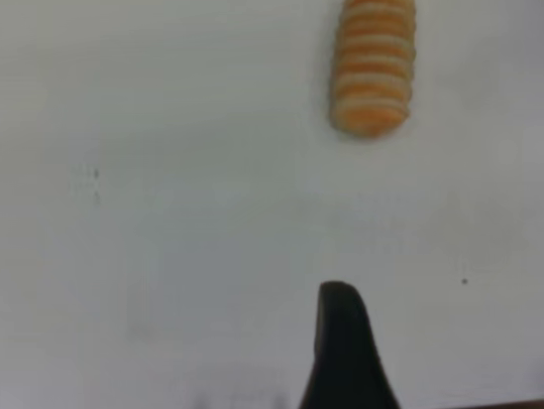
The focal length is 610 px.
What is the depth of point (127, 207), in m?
0.483
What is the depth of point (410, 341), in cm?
44.4
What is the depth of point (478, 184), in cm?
48.5
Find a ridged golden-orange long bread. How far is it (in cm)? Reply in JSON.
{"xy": [376, 53], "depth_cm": 48.0}
